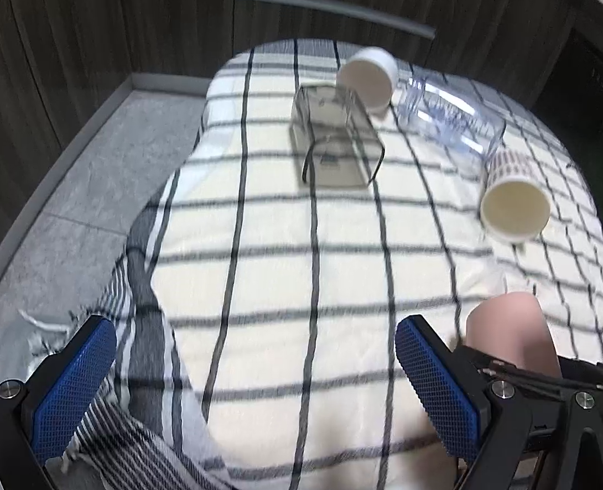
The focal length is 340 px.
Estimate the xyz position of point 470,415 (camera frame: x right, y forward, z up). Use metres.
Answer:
(0.041, 0.067, -0.041)

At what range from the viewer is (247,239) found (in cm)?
25.9

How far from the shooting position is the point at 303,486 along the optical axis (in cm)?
17.0

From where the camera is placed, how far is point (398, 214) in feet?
0.986

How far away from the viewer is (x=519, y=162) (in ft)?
0.970

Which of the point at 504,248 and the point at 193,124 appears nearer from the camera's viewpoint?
the point at 504,248

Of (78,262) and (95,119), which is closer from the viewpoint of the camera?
(78,262)

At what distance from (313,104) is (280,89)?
11.6 centimetres

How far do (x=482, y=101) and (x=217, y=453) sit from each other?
0.579m

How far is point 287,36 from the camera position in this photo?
884 millimetres

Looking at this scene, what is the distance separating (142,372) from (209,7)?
103.0cm

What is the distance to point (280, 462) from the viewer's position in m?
0.177

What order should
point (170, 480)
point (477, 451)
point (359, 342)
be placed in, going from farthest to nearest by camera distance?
point (359, 342) → point (170, 480) → point (477, 451)

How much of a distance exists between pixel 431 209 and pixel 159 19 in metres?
1.034

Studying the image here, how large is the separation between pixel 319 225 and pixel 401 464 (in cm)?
19.4

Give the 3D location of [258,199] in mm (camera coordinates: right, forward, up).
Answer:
(-36, 282, 38)

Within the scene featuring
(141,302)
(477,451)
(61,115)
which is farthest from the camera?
(61,115)

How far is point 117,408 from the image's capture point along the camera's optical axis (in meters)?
0.126

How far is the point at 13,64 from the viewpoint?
466mm

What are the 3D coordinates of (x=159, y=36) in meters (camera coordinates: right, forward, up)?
(-0.452, 0.897, 0.692)

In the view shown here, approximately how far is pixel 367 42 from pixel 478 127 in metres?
0.716

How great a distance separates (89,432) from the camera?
110 millimetres

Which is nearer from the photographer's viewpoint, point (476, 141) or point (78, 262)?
point (476, 141)
